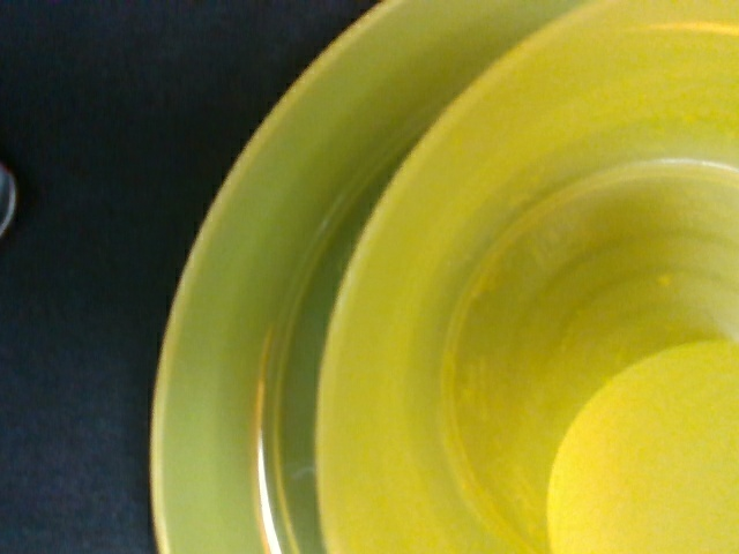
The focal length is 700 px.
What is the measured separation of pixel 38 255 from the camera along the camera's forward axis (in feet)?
0.459

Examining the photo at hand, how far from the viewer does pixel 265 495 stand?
135mm

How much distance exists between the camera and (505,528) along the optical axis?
0.428 feet

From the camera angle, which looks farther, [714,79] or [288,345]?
[288,345]

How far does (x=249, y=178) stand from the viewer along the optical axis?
0.119 m

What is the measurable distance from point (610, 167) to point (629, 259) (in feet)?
0.057

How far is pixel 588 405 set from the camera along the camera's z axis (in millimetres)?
132

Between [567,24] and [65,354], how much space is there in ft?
0.360

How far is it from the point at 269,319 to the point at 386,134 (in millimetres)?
42

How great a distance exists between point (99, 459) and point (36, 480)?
0.52 inches

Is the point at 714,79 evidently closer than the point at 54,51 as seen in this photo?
Yes

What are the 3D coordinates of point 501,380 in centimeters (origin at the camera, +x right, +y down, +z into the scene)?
(2.5, 1.9, 13.2)

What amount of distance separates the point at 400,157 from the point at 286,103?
0.029m

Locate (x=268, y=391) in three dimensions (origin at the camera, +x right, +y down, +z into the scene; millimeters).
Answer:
(-20, 22, 136)

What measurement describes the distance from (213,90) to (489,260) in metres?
0.063

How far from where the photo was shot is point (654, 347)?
0.434ft

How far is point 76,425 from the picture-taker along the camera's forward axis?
0.140m

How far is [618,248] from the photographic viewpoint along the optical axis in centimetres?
13.2

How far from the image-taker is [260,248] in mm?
129

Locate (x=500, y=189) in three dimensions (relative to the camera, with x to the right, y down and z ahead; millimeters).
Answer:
(22, -15, 122)
